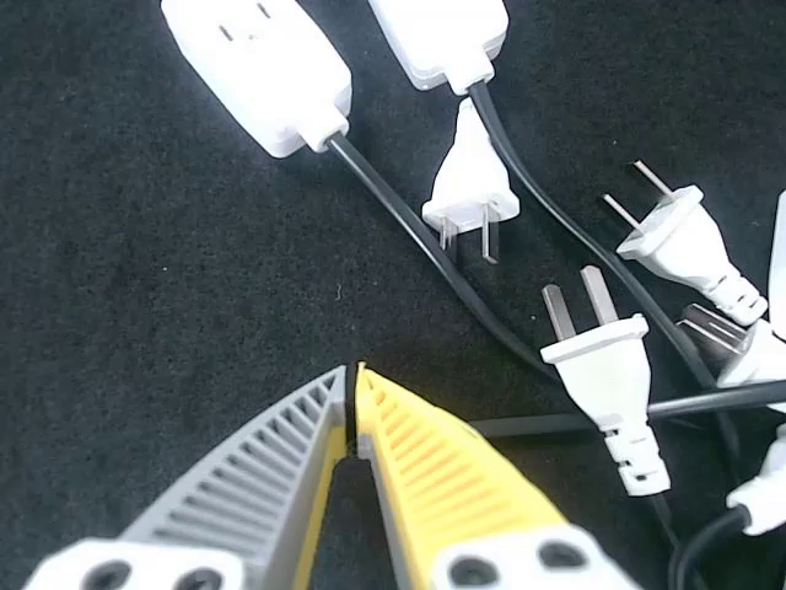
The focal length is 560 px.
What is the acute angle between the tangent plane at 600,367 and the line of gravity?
about 59 deg
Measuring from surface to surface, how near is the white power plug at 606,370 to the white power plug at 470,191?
about 0.014 m
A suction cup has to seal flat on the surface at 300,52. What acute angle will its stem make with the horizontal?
about 88 deg
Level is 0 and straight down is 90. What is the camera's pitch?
about 79 deg
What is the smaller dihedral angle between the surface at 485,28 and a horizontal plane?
about 10 deg
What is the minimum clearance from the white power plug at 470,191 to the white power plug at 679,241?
about 0.028 m
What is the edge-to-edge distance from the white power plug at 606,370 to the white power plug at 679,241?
about 0.015 m
